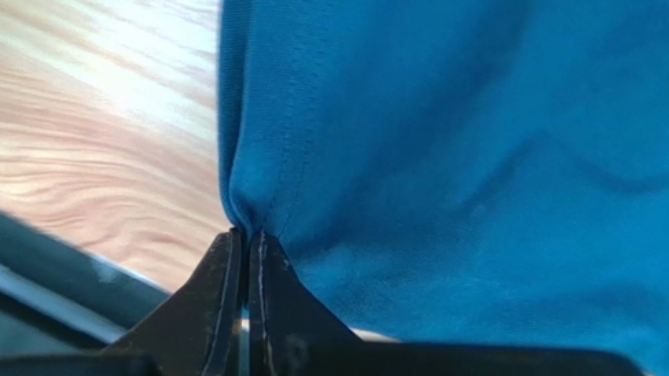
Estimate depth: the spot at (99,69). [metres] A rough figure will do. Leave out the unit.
0.16
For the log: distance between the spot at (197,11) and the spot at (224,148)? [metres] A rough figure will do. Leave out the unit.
0.04
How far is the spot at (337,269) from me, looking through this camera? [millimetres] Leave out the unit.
166
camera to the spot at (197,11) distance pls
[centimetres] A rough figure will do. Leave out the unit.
15
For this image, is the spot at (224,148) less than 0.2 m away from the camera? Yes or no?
yes
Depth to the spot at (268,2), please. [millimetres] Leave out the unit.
144
